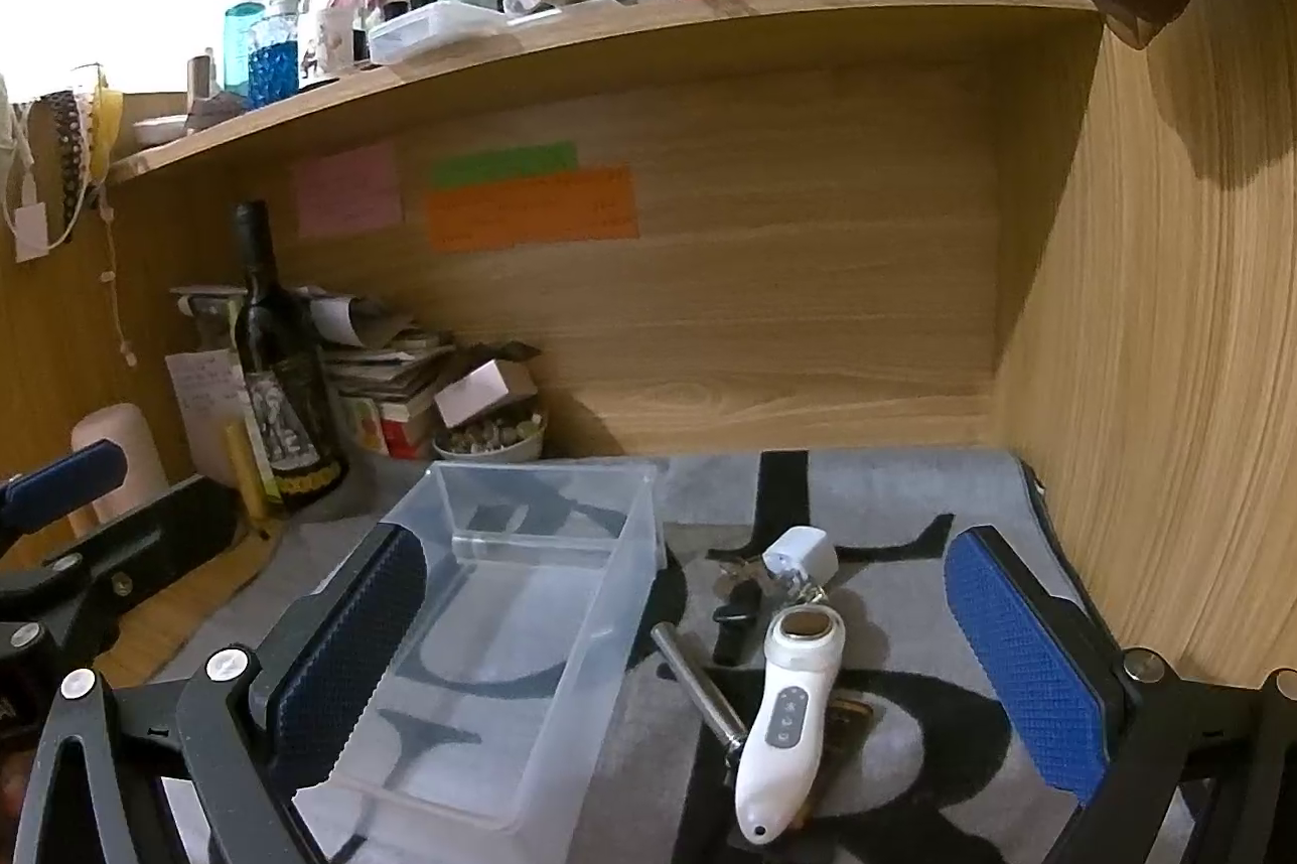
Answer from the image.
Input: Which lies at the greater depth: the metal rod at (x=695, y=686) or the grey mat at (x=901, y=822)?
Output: Probably the metal rod.
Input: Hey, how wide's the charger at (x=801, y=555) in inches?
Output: Just about 1.5 in.
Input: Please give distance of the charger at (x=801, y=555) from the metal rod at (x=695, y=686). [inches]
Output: 4.2 in or so.
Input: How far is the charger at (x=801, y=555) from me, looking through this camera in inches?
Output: The depth is 14.0 in.
